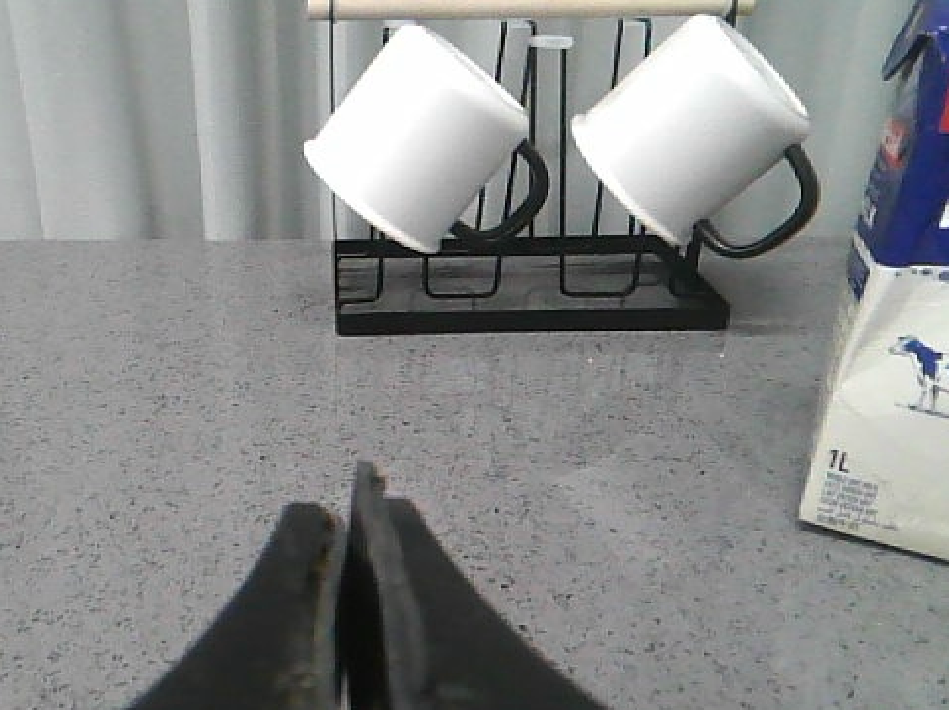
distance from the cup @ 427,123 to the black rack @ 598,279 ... 7.6 in.
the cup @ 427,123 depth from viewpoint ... 18.9 in.
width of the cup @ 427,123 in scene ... 4.9 in.
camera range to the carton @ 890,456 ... 14.3 in.
